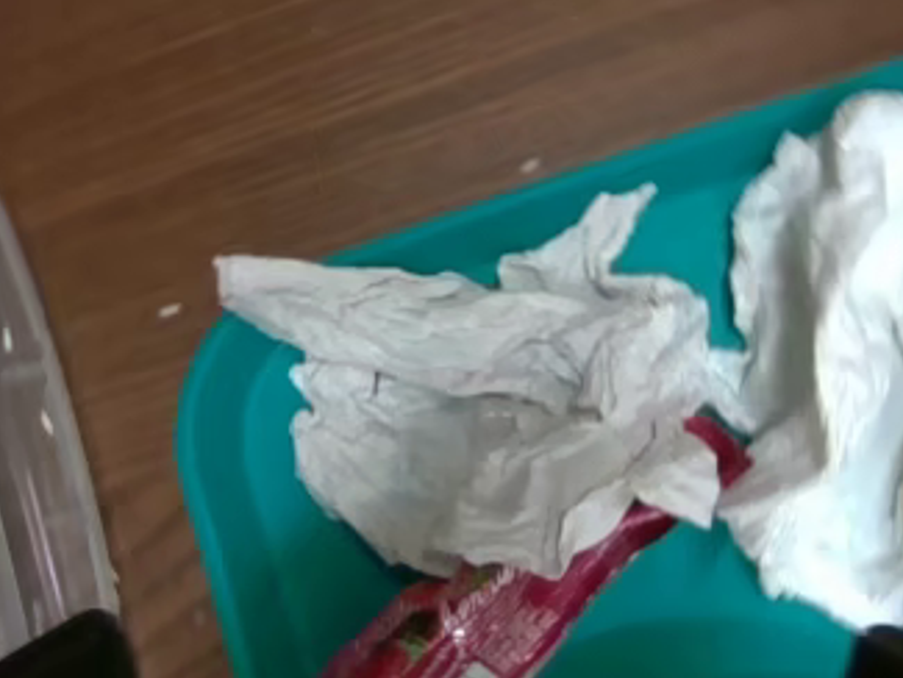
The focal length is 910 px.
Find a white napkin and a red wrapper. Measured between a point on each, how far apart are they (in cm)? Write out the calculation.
White napkin: at (843, 390), depth ≈ 22.4 cm
Red wrapper: at (443, 659), depth ≈ 22.3 cm
Offset across the image ≈ 12.0 cm
Depth offset = 22.4 − 22.3 = 0.1 cm
Straight-line distance = √(offset across the image² + depth offset²) = √(12.0² + 0.1²) = 12.0 cm
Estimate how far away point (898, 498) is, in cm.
25.2
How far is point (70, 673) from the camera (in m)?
0.08
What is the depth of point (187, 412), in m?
0.26
